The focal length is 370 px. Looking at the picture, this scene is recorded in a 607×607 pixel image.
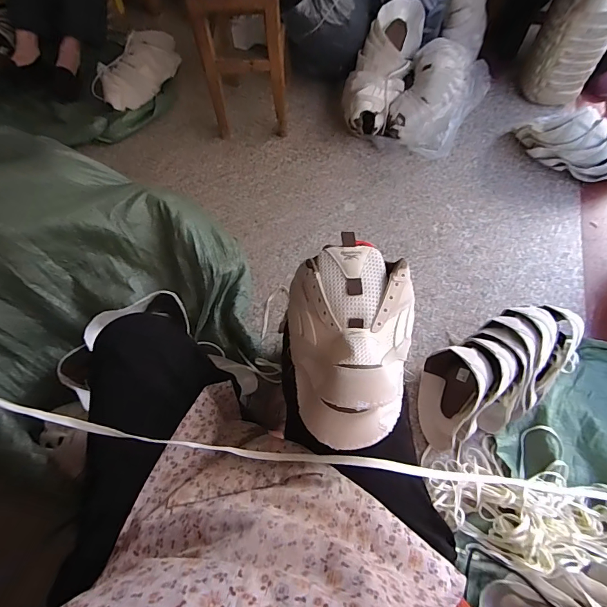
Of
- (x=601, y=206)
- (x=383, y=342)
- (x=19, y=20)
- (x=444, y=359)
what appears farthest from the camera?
(x=19, y=20)

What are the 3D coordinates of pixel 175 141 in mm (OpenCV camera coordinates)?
(-406, -515, 1190)

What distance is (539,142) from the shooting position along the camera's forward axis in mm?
1087

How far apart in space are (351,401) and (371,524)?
10.5 centimetres

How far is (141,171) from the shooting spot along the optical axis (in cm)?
112.7

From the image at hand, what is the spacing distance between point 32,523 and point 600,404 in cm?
112.8

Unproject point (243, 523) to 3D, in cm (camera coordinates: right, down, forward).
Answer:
(-4.8, 17.4, 29.6)

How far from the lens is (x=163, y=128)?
120.4 centimetres

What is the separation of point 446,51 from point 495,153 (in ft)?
1.104

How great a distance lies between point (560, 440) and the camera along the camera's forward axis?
0.750 meters

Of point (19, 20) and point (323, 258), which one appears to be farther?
point (19, 20)

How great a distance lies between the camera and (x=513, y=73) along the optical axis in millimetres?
1291

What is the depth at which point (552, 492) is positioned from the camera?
28.08 inches

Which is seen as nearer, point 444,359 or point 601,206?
point 444,359

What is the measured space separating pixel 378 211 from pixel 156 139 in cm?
74.3

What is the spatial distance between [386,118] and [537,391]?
2.826 feet

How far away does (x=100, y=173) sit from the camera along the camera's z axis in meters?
0.851

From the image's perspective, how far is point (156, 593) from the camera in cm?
21.7

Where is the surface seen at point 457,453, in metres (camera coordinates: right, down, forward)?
(0.318, 0.310, 0.775)

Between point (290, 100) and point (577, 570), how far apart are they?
1416mm

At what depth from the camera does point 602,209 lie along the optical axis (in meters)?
1.066

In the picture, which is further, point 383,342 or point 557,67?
point 557,67

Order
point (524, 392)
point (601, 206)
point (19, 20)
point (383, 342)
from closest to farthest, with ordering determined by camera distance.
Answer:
1. point (383, 342)
2. point (524, 392)
3. point (601, 206)
4. point (19, 20)
